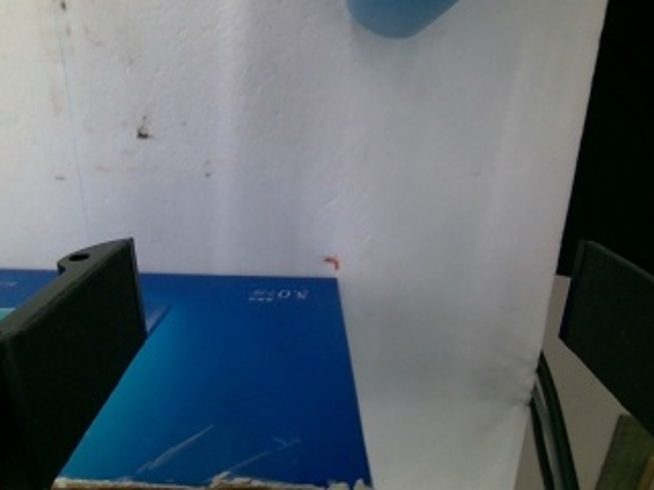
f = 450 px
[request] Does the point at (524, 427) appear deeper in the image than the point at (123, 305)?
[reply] yep
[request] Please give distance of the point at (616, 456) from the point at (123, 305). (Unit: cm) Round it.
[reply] 145 cm
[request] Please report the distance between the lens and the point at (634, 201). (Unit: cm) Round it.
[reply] 36 cm
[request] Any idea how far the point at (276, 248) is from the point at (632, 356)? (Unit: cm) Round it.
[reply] 22 cm
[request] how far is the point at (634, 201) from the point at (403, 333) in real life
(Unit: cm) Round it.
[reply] 22 cm
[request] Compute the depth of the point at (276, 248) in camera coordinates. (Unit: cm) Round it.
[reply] 28 cm
